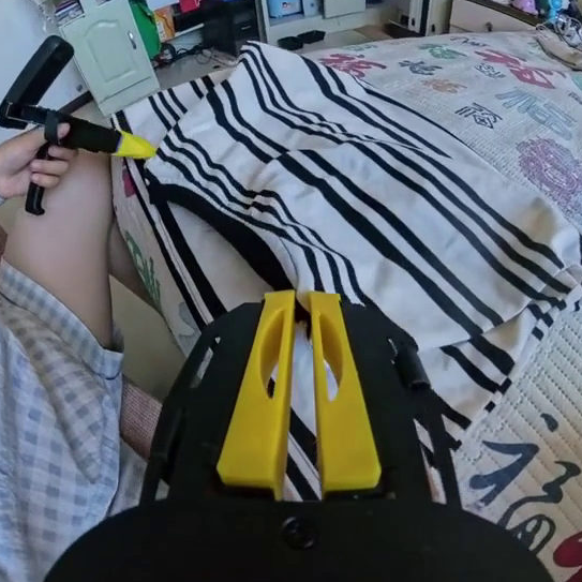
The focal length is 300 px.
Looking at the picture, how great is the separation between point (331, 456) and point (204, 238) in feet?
0.772

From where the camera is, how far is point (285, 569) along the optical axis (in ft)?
0.122

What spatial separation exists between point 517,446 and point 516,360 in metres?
0.063

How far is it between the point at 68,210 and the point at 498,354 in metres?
0.502

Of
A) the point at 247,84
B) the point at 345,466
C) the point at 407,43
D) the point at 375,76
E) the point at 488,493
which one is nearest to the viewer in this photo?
the point at 345,466

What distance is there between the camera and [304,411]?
0.183m

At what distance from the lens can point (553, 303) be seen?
18.0cm

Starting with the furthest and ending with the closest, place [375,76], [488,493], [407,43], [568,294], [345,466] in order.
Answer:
[407,43] → [375,76] → [568,294] → [488,493] → [345,466]

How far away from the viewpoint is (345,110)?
35.0cm

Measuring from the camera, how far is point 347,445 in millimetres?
63

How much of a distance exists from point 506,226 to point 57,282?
50.8 centimetres

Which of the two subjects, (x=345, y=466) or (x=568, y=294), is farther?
(x=568, y=294)

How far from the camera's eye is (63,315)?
0.333 meters

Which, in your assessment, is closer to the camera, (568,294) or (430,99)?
(568,294)

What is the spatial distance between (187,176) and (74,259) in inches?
8.17

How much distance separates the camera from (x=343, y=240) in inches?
9.22

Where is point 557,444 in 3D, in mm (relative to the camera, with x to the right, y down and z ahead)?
(196, 112, 149)

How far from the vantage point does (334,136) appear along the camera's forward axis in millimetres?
305

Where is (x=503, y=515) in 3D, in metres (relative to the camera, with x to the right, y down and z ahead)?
(0.139, 0.147, 0.134)

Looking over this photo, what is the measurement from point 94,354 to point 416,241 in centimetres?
42.0

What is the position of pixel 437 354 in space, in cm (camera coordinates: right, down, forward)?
(10.0, 4.3, 18.8)

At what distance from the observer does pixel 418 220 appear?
23.4 cm
